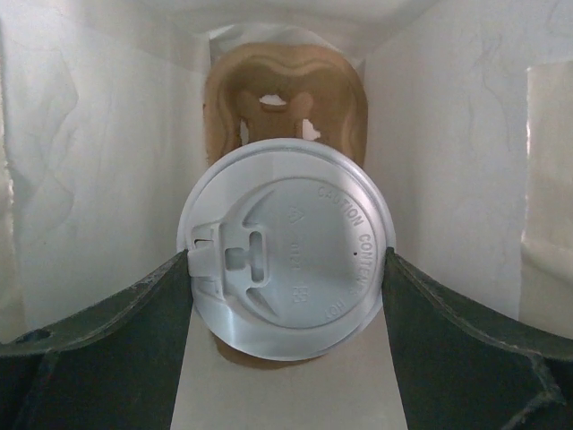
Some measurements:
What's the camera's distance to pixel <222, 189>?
141 millimeters.

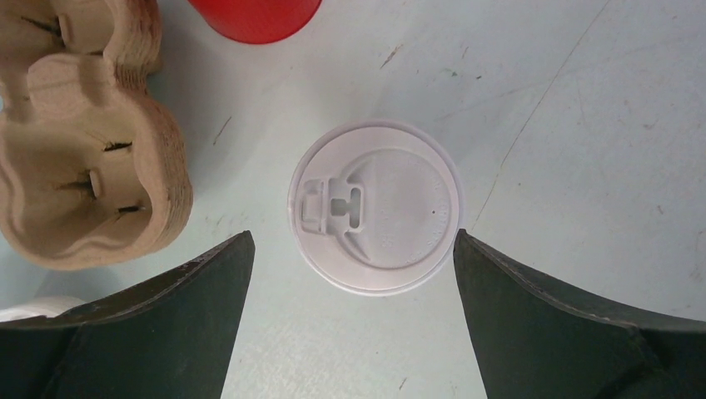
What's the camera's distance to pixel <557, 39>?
267 millimeters.

